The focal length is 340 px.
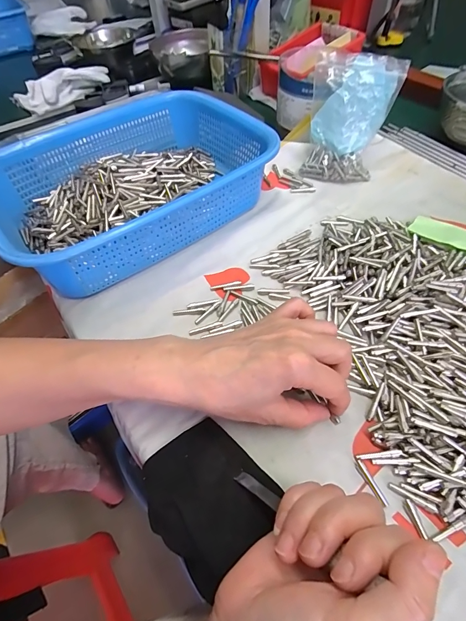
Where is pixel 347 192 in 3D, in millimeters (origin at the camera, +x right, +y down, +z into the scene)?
(136, -140, 405)

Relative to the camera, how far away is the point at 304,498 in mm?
179

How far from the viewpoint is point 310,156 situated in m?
0.426

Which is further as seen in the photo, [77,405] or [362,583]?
[77,405]

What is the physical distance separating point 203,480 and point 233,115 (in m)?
0.382

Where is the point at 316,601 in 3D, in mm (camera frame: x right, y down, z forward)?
(35, 121, 142)

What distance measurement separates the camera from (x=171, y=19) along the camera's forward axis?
0.688m

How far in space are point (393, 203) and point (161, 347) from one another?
31.6 centimetres

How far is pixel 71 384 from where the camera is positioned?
22.1 cm

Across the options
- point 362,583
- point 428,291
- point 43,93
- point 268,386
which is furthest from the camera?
point 43,93

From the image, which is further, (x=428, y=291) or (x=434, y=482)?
(x=428, y=291)

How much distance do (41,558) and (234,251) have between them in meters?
0.659

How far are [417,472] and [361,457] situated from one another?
0.112 ft

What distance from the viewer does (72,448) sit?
74.2 centimetres

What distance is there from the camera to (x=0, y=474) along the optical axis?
0.520 meters

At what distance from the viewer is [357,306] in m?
0.295

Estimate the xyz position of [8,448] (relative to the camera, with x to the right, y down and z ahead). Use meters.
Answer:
(-0.370, 0.227, 0.563)

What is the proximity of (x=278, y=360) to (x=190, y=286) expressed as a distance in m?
0.150

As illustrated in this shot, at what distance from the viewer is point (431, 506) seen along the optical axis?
20.9 cm

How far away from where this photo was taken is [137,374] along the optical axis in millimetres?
214

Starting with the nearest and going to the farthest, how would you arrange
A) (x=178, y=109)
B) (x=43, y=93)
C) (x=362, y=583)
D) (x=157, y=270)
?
(x=362, y=583), (x=157, y=270), (x=178, y=109), (x=43, y=93)

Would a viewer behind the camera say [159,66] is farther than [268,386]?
Yes

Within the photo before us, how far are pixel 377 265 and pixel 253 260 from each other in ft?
0.384
